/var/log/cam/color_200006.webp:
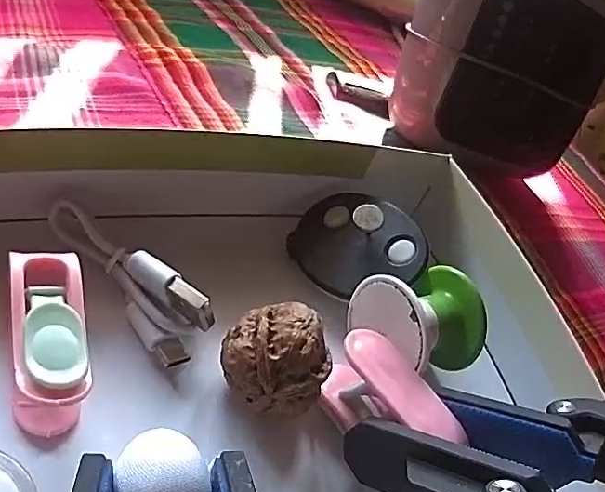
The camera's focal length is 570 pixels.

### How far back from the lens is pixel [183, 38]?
30.6 cm or so.

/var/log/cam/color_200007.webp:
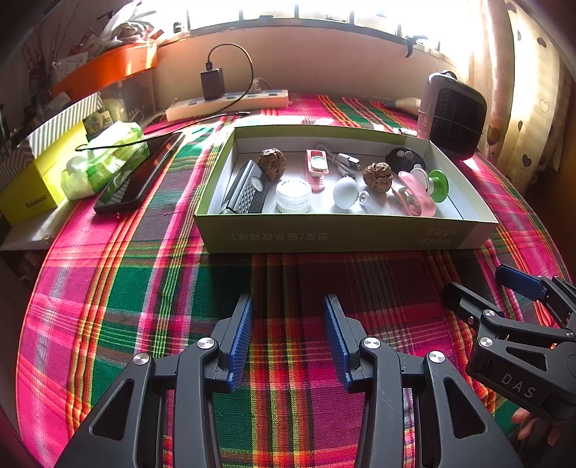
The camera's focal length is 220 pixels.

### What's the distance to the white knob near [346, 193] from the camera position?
I'd estimate 16.1 cm.

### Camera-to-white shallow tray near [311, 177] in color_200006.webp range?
Roughly 20.1 cm.

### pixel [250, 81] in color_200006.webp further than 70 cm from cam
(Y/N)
N.

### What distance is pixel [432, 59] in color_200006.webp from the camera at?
26.4 cm.

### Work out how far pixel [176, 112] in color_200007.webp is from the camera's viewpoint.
35.2 cm from the camera.

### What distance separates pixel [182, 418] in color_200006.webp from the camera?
Depth: 13.9 cm.

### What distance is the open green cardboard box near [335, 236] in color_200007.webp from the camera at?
That's 13.5 cm.

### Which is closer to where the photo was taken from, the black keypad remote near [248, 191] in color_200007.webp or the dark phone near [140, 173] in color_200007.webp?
the black keypad remote

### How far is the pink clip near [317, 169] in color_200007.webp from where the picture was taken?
The depth is 17.8 cm.

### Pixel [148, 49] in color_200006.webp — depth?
About 27.9 cm from the camera.

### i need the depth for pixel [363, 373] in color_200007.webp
6.6 cm from the camera.

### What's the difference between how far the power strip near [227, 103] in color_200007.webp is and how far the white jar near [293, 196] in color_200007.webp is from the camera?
I'd say 19.2 cm.

